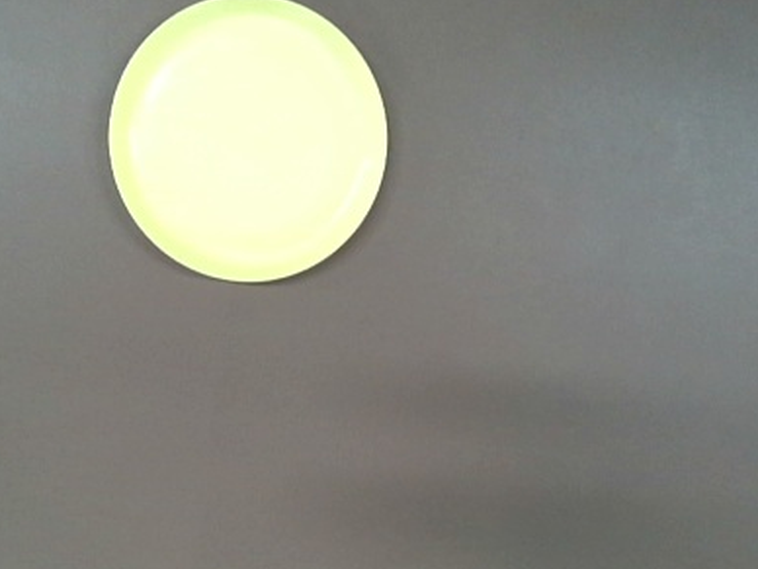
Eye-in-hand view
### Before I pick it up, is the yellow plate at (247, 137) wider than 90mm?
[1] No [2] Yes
2

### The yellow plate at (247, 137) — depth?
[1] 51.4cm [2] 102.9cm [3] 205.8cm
1

